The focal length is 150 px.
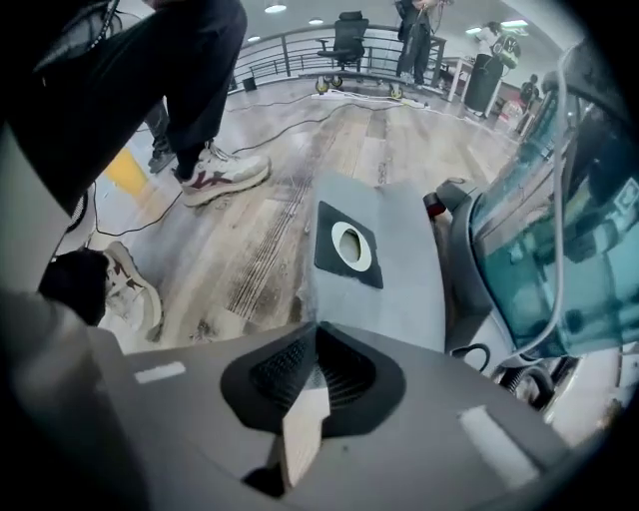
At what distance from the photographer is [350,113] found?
0.635 m

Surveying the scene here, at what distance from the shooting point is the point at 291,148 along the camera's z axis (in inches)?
18.37

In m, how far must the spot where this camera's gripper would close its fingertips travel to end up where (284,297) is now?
0.158

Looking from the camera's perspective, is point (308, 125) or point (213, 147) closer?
point (213, 147)

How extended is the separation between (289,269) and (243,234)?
14.1cm

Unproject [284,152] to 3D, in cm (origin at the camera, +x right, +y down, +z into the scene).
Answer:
(-12.9, -32.4, 45.8)

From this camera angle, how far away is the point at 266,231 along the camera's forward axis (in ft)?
1.005

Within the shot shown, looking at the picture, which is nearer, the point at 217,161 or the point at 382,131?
the point at 217,161

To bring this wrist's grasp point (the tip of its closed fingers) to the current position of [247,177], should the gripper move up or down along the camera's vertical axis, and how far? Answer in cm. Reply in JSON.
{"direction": "up", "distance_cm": 23.5}

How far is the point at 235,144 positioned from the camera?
546 mm

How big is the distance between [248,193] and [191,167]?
165 millimetres

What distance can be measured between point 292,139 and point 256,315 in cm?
60.2

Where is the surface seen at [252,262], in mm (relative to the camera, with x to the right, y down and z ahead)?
(-136, 32, 278)

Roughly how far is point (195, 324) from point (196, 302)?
4.5 centimetres

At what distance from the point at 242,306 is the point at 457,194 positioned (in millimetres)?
447

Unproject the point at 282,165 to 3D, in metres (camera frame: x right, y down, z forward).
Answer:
(-0.120, -0.248, 0.416)

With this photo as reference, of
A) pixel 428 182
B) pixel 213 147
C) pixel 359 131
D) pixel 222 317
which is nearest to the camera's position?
pixel 222 317

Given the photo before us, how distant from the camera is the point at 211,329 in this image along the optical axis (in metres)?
0.226

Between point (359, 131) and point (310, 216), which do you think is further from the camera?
point (359, 131)

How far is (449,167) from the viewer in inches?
15.78

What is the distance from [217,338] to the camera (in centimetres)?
21.8

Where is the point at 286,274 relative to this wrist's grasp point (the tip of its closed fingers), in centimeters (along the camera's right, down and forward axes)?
(-5.7, -0.2, 15.6)

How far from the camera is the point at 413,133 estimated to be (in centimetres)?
52.2

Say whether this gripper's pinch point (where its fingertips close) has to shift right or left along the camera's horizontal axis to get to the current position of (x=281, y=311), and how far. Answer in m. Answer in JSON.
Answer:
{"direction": "left", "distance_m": 0.062}

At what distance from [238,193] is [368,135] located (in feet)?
1.710

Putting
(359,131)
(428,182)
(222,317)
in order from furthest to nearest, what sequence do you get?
1. (359,131)
2. (428,182)
3. (222,317)

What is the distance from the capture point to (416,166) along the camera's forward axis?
1.297ft
